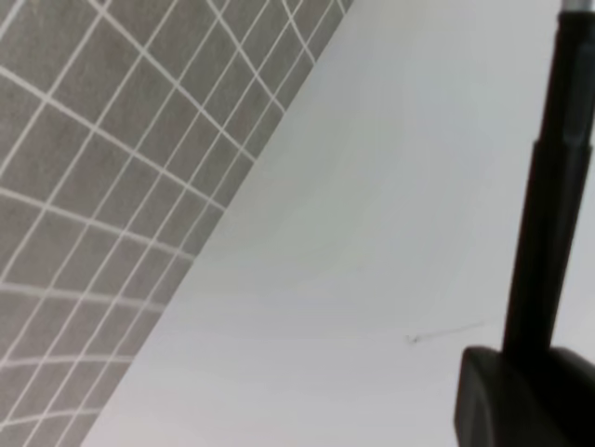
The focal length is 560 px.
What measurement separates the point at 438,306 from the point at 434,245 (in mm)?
45

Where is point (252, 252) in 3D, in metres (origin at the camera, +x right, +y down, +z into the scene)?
(-0.028, 0.011, 0.462)

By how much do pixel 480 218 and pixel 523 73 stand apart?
0.368 feet

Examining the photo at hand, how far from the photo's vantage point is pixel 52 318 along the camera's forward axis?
0.352 metres

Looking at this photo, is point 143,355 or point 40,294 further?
point 143,355

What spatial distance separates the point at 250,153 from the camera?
465mm

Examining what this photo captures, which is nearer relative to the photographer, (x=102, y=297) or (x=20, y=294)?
(x=20, y=294)

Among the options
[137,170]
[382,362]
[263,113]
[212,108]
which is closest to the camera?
[137,170]

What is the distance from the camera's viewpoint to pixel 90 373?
0.431m

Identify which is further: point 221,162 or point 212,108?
point 221,162

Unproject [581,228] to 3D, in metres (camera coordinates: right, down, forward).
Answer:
(0.203, -0.008, 0.394)

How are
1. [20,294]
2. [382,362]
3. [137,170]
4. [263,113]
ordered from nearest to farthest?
[20,294], [137,170], [382,362], [263,113]

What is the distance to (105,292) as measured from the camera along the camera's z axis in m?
0.390

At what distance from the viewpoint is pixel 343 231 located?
0.441 metres

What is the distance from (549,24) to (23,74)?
0.363 m

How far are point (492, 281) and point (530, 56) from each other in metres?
0.169

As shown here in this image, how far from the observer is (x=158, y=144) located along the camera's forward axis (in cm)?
35.6

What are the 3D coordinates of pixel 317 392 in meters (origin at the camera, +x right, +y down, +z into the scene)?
(0.023, 0.115, 0.428)

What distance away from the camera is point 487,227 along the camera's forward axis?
411 mm

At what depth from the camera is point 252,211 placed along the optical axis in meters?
0.468

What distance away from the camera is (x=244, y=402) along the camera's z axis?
44.3cm

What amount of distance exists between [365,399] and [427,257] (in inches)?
4.49

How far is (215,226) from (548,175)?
1.315 feet
